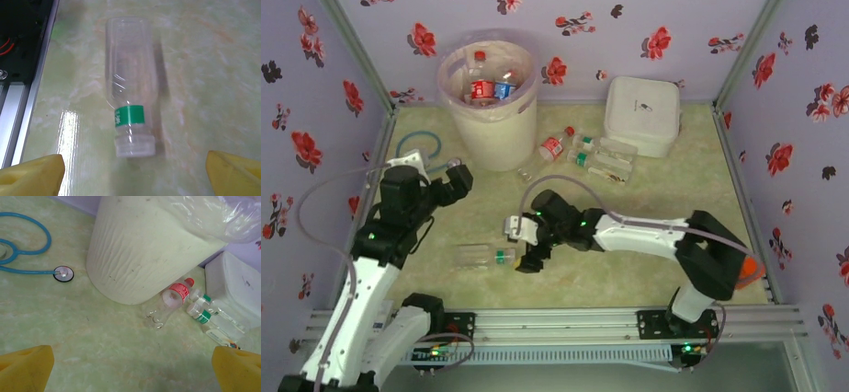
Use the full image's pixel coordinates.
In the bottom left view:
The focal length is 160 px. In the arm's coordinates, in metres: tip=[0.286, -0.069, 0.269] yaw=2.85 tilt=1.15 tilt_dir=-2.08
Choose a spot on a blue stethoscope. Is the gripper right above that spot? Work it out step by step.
Blue stethoscope: at (27, 252)
Spot straight below the gripper: (69, 380)
Offset right in the image ≈ -0.148 m
Offset up in the image ≈ 0.242 m
Image right, in the arm's axes = (cos(yaw), sin(yaw)) = (cos(2.85), sin(2.85)) = (-0.958, 0.287)
Image up, in the arm's axes = (-sin(yaw), cos(yaw)) = (-0.287, -0.958)
Move = offset right · image right + offset up · image up = -0.148 · (-0.958, 0.287) + 0.242 · (-0.287, -0.958) = (0.072, -0.274) m
Goal = tip + move = (0.286, -0.069) + (0.072, -0.274) = (0.358, -0.343) m
Length of the move = √(0.072² + (-0.274)²) = 0.283 m
Lined up (within 0.02 m)? 0.283 ≥ 0.02, so no
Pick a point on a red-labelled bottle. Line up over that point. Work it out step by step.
Red-labelled bottle: at (175, 296)
Spot straight below the gripper: (69, 380)
Offset right in the image ≈ 0.226 m
Offset up in the image ≈ 0.215 m
Image right, in the arm's axes = (cos(yaw), sin(yaw)) = (cos(2.85), sin(2.85)) = (-0.958, 0.287)
Image up, in the arm's axes = (-sin(yaw), cos(yaw)) = (-0.287, -0.958)
Move = offset right · image right + offset up · image up = 0.226 · (-0.958, 0.287) + 0.215 · (-0.287, -0.958) = (-0.278, -0.141) m
Goal = tip + move = (0.286, -0.069) + (-0.278, -0.141) = (0.008, -0.210) m
Length of the move = √((-0.278)² + (-0.141)²) = 0.312 m
Lined up to begin with (within 0.02 m)? 0.312 ≥ 0.02, so no
